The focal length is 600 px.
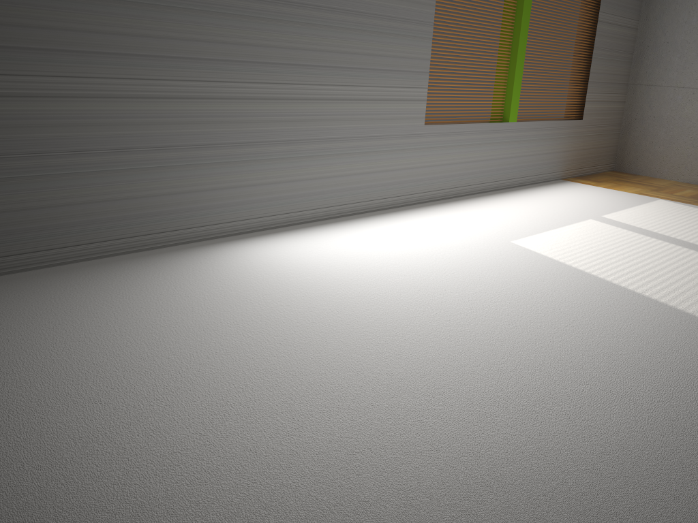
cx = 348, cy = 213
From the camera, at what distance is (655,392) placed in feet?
7.32

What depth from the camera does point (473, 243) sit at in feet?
13.2

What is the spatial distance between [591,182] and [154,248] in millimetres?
5060

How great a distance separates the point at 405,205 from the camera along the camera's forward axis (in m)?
4.97

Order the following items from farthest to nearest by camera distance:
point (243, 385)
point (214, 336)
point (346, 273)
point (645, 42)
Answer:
point (645, 42)
point (346, 273)
point (214, 336)
point (243, 385)

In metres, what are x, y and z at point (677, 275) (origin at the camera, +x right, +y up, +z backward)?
(1.97, -0.37, -3.63)

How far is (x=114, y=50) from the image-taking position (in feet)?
10.1

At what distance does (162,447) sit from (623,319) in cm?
219

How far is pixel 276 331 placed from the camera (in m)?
2.53

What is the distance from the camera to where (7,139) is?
2836mm

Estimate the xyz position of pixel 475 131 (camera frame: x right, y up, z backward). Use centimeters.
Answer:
(114, 74, -543)

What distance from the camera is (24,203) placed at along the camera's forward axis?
295 centimetres

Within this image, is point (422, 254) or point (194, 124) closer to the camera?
point (194, 124)

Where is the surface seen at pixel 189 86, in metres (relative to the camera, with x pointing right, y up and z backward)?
(-0.90, 0.72, -3.41)

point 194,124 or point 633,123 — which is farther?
point 633,123

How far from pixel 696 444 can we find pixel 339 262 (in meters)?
1.99

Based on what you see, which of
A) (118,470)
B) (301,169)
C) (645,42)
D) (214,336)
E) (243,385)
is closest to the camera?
(118,470)

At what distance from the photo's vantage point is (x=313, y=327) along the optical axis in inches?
102

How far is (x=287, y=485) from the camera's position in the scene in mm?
1619

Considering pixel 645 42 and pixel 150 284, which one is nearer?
pixel 150 284

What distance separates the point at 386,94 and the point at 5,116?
8.51 ft

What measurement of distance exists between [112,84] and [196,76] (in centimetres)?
49

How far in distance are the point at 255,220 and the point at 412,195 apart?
157cm
